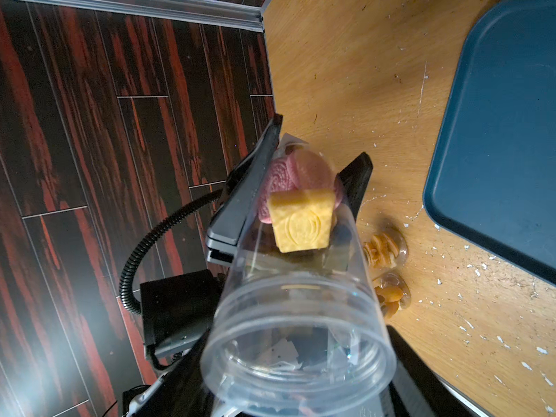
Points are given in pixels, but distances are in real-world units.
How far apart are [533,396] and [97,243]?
84.0 centimetres

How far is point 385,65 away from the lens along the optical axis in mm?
328

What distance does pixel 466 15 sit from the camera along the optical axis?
23.0 cm

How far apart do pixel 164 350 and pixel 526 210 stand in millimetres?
362

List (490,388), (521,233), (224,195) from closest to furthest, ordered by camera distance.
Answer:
(224,195)
(521,233)
(490,388)

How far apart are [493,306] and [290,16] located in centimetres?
61.2

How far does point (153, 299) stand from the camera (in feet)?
0.630

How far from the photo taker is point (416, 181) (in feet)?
1.045

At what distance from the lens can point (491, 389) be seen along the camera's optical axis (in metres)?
0.281

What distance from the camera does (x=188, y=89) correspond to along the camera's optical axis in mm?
661

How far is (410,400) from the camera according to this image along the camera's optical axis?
6.9cm

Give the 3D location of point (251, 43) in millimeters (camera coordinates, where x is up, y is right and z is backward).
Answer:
(465, -76, -708)

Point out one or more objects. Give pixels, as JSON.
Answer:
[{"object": "clear plastic jar", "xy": [293, 275]}, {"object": "yellow square", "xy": [300, 223]}]

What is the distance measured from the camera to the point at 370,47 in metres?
0.343

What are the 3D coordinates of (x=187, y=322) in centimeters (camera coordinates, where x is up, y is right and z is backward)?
(-9.0, -7.5, -20.4)

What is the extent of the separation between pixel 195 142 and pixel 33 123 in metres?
0.330

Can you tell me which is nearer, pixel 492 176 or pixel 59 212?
pixel 492 176

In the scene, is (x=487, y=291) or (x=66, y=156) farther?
(x=66, y=156)
